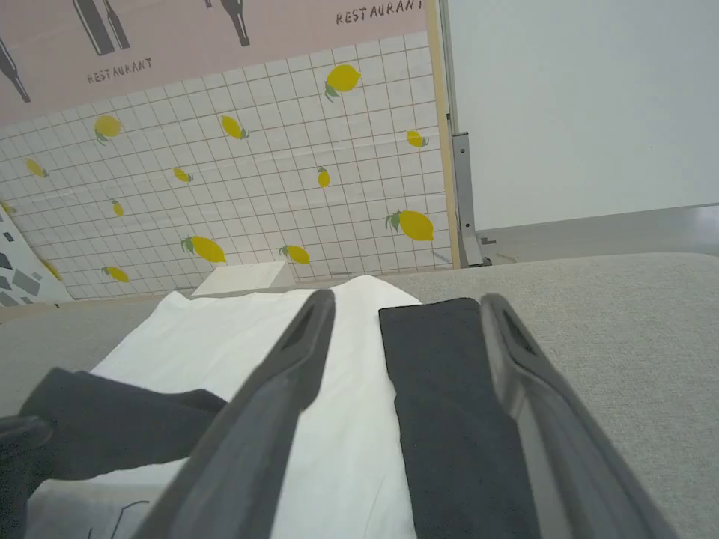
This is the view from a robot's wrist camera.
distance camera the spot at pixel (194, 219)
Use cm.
It's roughly 103.5 cm from the lens.
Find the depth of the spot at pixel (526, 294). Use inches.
Its depth is about 14.3 in.
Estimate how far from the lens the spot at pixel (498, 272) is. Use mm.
Roughly 413 mm.
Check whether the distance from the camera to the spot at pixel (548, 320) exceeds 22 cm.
Yes.
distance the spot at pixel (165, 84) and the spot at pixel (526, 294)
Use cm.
Looks like 89.7 cm.
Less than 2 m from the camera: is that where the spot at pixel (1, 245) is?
Yes.
